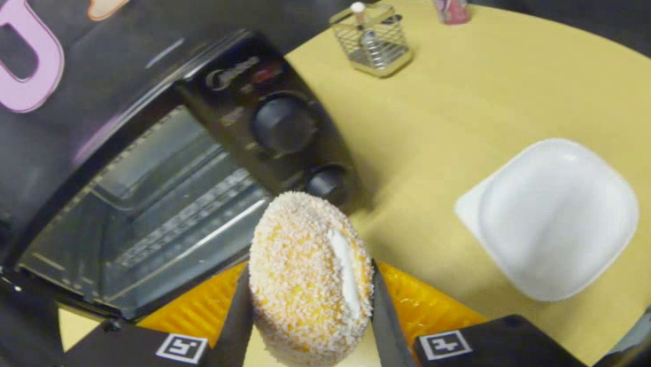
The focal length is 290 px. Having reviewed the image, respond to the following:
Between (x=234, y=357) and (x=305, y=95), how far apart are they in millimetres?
156

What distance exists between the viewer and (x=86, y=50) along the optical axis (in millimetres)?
392

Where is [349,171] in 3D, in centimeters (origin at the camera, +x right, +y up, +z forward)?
(1.7, 1.0, 20.9)

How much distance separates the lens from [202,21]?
0.483 metres

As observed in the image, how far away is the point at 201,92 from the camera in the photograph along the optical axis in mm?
137

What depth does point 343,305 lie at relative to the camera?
10.7cm

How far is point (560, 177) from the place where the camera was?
0.615ft

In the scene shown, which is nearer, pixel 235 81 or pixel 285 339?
pixel 285 339

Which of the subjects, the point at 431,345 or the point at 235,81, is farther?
the point at 235,81

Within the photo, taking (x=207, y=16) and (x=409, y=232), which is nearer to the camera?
(x=409, y=232)

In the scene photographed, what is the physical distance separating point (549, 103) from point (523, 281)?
0.222 m

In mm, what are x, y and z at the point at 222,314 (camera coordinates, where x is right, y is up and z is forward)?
(-38, -58, 95)

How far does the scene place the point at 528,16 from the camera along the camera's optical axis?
1.077ft

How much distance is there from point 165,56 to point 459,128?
0.587 metres

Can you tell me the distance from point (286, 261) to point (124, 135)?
12.1cm

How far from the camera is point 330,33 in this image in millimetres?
574

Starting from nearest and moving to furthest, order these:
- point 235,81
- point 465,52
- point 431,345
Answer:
point 431,345 → point 235,81 → point 465,52

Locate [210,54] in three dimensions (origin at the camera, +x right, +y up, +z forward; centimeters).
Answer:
(-6.1, 7.8, 13.1)

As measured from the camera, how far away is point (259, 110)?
0.157 m

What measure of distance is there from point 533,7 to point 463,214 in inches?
29.13

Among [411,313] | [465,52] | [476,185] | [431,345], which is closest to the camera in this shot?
[431,345]

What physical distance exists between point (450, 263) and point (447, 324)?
5.19 inches

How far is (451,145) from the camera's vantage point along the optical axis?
0.273 meters
